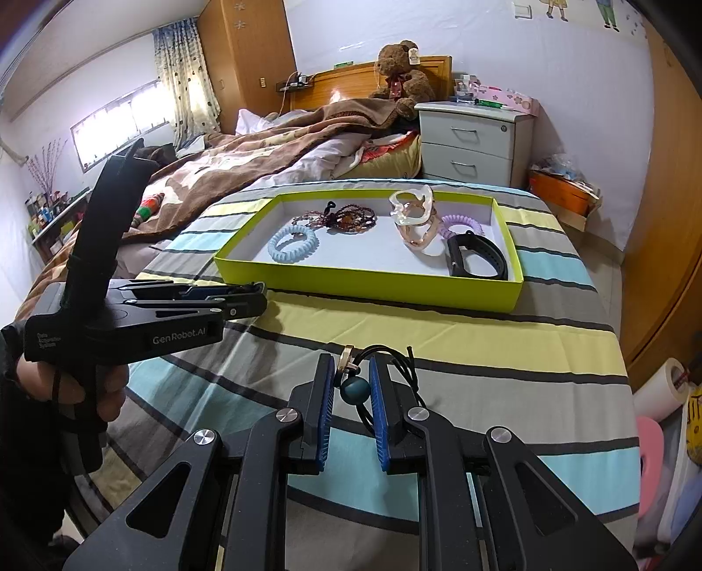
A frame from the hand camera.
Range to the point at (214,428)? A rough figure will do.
6 in
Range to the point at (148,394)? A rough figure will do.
7 in
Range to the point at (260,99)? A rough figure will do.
67 in
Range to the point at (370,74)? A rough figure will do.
50 in
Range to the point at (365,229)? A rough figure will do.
12 in
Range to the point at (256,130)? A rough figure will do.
60 in
